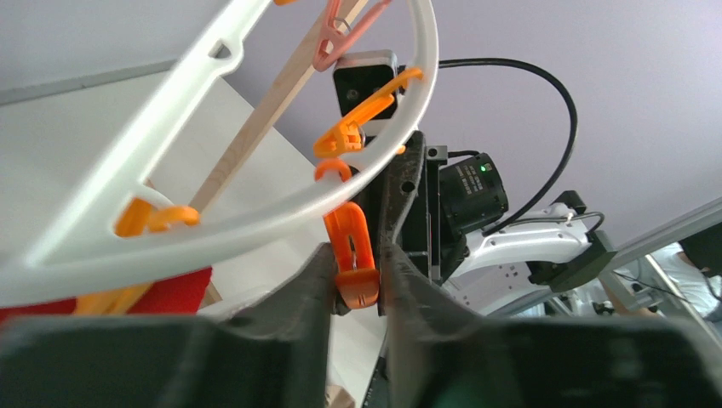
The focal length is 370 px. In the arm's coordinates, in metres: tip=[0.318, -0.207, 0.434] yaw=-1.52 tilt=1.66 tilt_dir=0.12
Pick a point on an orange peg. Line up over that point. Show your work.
Orange peg: pixel (353, 255)
Where the gripper would land: below the picture
Gap right in the picture: about -0.005 m
Gap up in the picture: about -0.009 m, after correcting for the viewing angle (in raw pixels, the point is above the landing spot)
Picture right, in the arm's axes = (cos(yaw), sin(yaw)) = (cos(-1.52), sin(-1.52)) = (0.051, -0.999)
Picture up, in the arm's axes = (-sin(yaw), cos(yaw)) = (0.999, 0.051)
Move = gap right * picture right + gap up * picture up = -0.005 * (0.051, -0.999) + (-0.009) * (0.999, 0.051) = (-0.009, 0.005) m
Goal = tip + move = (0.318, -0.207) + (-0.009, 0.005) = (0.309, -0.202) m
Length of the move = sqrt((-0.009)^2 + 0.005^2) = 0.010 m
Lined up to begin with (within 0.02 m)? 0.010 < 0.02, so yes
